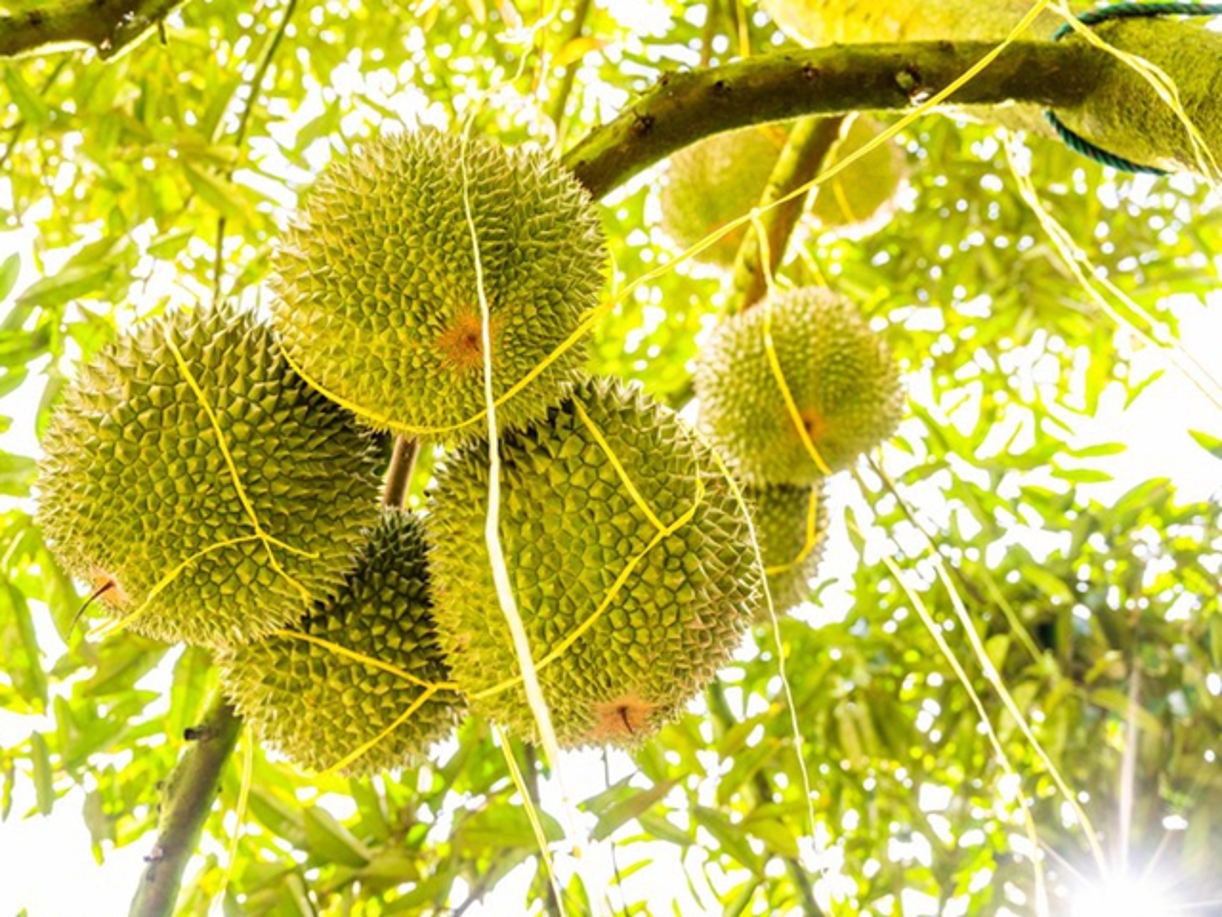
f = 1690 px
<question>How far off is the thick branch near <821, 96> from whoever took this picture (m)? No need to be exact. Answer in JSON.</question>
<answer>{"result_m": 1.11}</answer>
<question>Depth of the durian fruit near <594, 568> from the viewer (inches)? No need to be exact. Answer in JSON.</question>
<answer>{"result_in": 42}</answer>
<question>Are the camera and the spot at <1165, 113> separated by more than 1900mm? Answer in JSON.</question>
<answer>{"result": false}</answer>
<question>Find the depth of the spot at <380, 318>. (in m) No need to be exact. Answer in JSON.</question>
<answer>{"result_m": 1.05}</answer>
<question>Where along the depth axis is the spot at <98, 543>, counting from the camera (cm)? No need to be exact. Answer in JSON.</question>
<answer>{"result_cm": 109}</answer>
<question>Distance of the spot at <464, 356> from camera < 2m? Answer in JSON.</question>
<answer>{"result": true}</answer>
